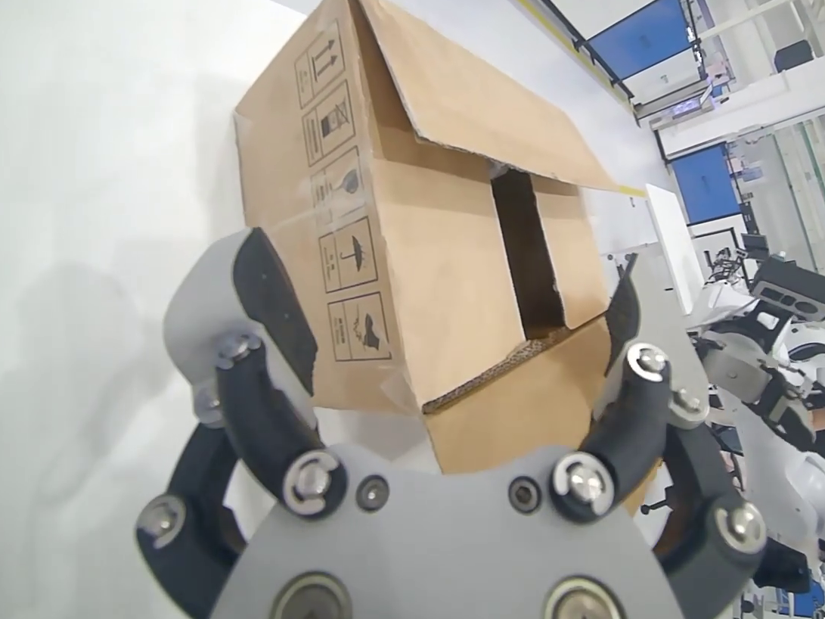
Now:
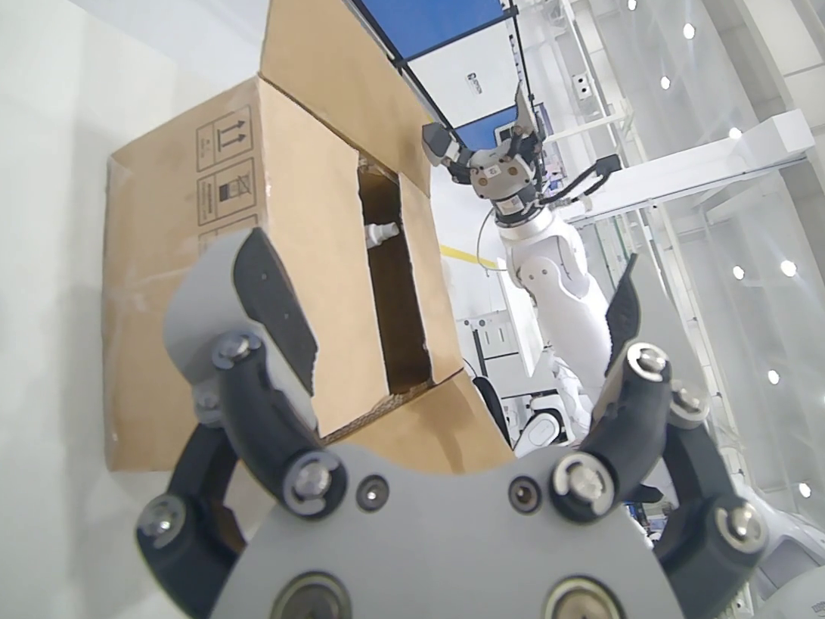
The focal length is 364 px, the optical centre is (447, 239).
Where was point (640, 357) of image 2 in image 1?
on the gripper
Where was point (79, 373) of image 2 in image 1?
hidden
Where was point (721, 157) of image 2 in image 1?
out of view
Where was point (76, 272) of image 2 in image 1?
[223, 223]
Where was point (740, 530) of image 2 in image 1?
on the gripper
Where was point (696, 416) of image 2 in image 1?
on the gripper
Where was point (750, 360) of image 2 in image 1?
out of view
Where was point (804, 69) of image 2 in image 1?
out of view
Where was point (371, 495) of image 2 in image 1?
on the gripper
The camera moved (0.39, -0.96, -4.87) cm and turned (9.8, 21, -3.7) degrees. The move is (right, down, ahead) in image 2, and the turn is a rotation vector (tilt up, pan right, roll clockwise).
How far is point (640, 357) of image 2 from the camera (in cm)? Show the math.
Match in image 1: it moves with the camera, so can't triangulate
Estimated depth ≈ 8.2 cm
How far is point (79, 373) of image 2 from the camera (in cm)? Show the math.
Match in image 1: hidden, so can't triangulate
Estimated depth ≈ 22.6 cm
